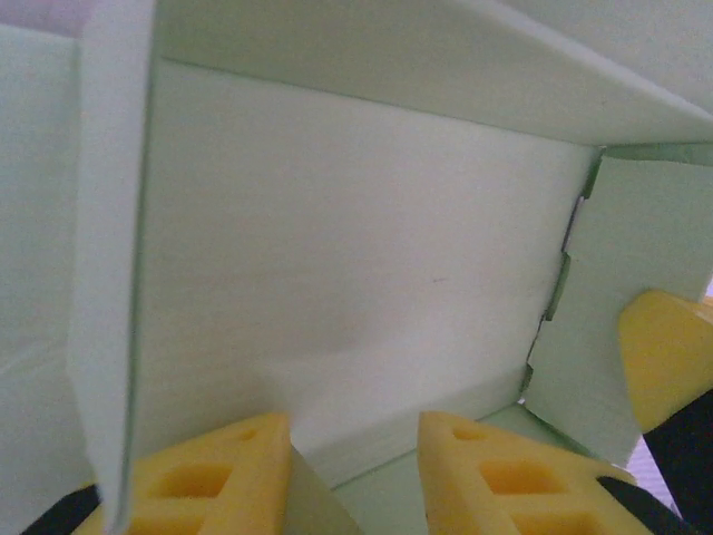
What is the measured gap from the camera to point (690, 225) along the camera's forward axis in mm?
125

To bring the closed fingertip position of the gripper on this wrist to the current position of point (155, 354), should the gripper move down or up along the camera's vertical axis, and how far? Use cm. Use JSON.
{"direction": "up", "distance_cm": 2.0}

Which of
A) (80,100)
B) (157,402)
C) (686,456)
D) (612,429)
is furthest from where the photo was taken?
(612,429)

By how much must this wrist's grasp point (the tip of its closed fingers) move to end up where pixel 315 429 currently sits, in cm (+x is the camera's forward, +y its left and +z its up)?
(1.6, 0.9, -0.5)

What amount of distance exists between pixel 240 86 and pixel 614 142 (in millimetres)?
117

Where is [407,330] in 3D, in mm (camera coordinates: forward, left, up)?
(117, -15, -16)

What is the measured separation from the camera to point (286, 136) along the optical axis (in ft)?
0.261

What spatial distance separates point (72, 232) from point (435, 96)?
0.068 metres

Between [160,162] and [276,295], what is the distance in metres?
0.034

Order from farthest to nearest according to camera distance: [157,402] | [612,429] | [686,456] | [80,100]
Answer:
[612,429] > [686,456] > [157,402] > [80,100]

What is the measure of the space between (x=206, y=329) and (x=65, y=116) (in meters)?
0.042

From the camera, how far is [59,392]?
73 mm

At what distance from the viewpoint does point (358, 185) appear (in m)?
0.093

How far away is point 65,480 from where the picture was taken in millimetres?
78

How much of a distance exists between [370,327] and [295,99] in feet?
0.184

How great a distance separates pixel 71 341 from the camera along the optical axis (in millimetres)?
70

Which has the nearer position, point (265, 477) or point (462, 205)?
point (265, 477)

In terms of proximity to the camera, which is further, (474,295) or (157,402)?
(474,295)

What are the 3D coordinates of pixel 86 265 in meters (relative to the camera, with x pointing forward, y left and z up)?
(0.066, 0.040, 0.000)

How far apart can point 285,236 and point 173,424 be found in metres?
0.043

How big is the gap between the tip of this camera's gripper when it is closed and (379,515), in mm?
36

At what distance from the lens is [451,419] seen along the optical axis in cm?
8.4

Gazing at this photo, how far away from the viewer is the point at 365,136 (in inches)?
3.53

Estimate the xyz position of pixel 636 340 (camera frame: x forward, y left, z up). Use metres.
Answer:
(0.128, -0.085, -0.021)

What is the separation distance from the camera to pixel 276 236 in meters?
0.085

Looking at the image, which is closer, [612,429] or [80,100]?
[80,100]

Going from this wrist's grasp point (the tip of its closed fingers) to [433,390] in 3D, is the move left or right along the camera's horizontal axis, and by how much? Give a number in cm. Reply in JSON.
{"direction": "right", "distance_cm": 2.5}
